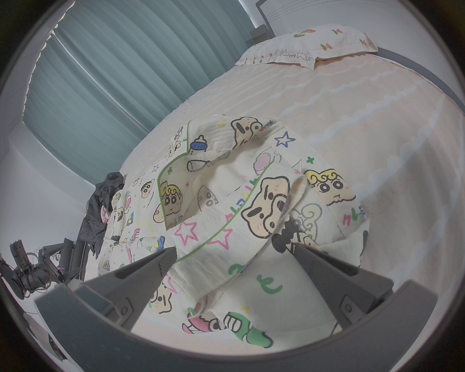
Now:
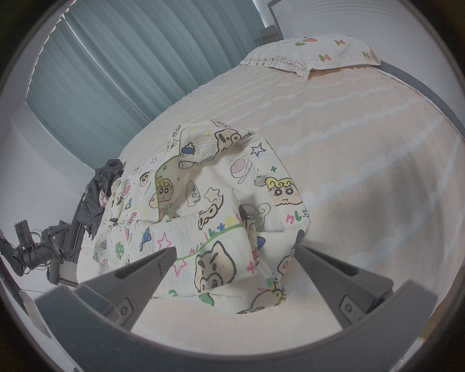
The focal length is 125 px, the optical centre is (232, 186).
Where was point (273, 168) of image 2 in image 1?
[310, 160]
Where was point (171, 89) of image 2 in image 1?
[168, 98]
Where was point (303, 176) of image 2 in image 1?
[347, 166]
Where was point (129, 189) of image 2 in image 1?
[130, 202]
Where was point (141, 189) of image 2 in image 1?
[143, 201]
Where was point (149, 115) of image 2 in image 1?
[148, 126]
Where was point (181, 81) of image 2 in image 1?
[177, 90]
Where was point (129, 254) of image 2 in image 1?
hidden
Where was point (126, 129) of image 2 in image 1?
[126, 142]
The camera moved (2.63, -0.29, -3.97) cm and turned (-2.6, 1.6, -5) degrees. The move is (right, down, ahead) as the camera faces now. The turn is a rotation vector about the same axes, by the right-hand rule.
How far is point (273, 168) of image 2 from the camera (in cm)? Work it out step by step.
In image 1: (310, 160)
Lens distortion: too large to triangulate
Depth by eye ≈ 15.6 cm
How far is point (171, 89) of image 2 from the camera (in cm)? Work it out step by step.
In image 1: (168, 98)
Lens distortion: too large to triangulate
Depth by eye ≈ 106.6 cm
